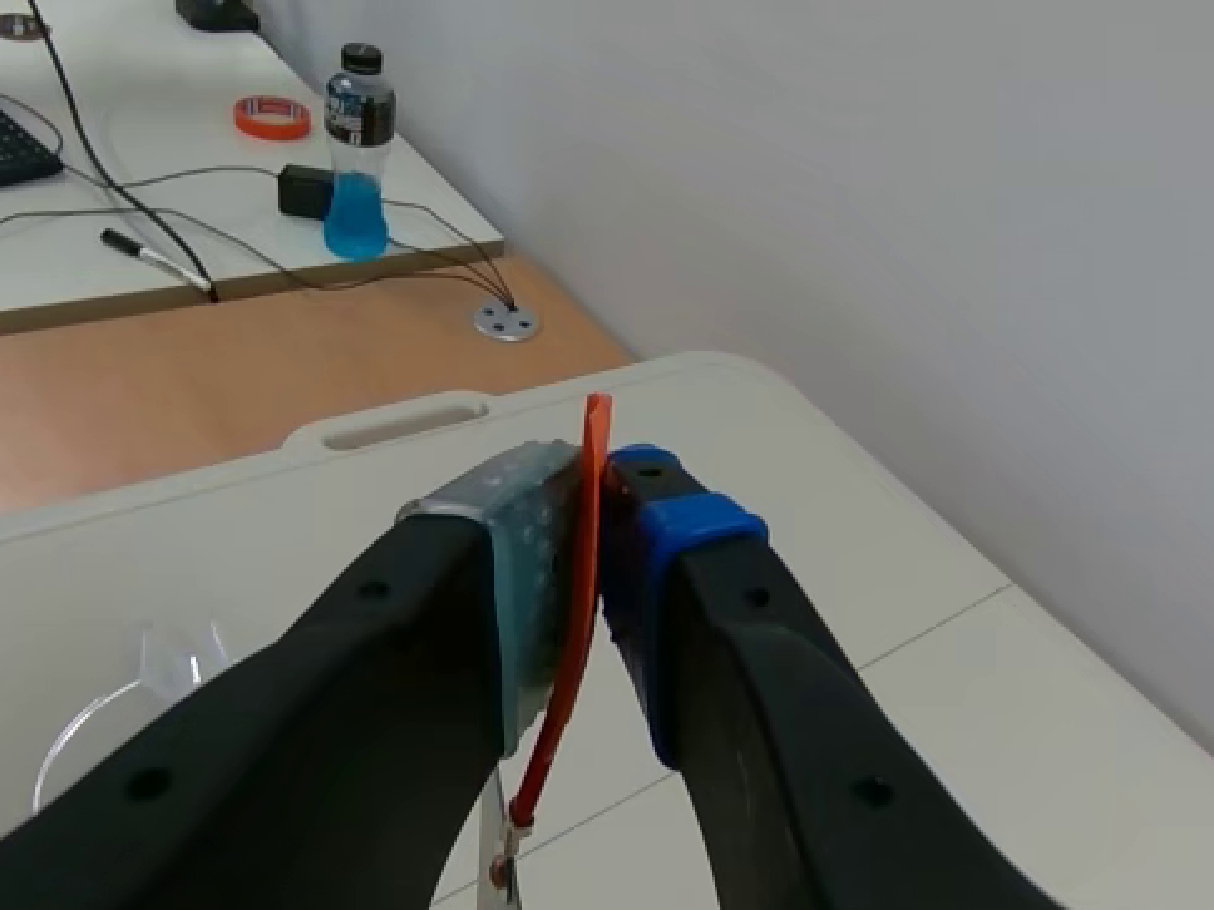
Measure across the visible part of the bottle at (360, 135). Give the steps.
Physical size ≈ 22.1 cm
Endpoints: (358, 257), (362, 43)
Size in the image = √((362 − 358)² + (257 − 43)²) = 214 px
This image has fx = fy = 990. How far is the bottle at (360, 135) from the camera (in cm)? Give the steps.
Depth = focal length × physical size / size in the image = 990 × 22.1 / 214 = 102.2 cm
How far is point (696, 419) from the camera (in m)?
0.660
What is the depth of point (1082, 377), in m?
0.677
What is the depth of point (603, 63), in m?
0.963
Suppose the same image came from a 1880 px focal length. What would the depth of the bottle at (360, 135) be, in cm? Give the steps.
Depth = focal length × physical size / size in the image = 1880 × 22.1 / 214 = 194.1 cm
